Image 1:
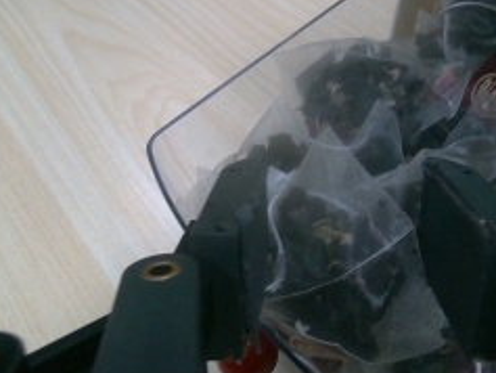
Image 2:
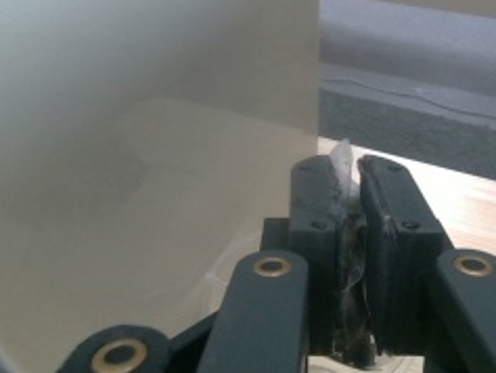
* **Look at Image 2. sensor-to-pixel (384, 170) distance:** 0.10 m
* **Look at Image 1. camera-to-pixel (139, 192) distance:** 0.20 m
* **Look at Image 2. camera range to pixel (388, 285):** 0.08 m
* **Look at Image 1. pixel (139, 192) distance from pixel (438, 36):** 0.14 m
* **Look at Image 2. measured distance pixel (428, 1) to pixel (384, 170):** 1.33 m
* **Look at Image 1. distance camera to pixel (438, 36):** 0.16 m
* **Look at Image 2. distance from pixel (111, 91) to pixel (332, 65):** 1.65 m
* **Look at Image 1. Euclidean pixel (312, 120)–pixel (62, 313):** 0.11 m
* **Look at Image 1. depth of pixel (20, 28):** 0.28 m
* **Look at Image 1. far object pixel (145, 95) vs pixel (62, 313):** Pixel (145, 95)
